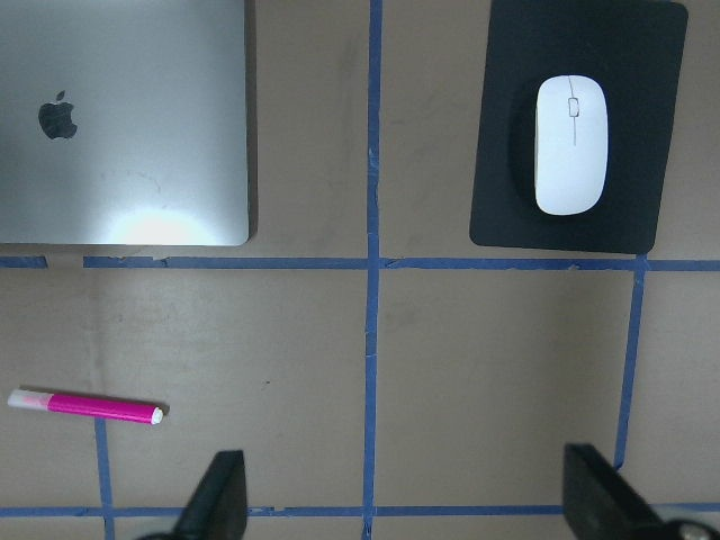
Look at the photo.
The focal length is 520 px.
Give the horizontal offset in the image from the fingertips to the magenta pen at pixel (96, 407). left 25.1 cm
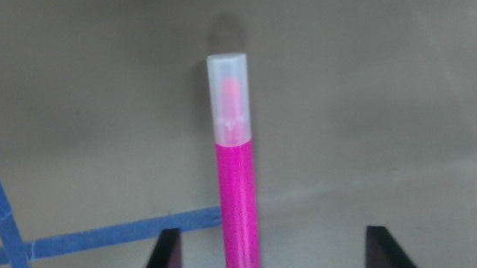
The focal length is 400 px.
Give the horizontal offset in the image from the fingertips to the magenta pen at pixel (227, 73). left 1.8 cm
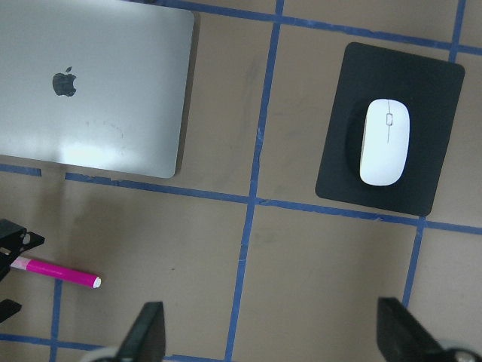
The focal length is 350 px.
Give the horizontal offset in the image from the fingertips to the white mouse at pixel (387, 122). right 17.1 cm
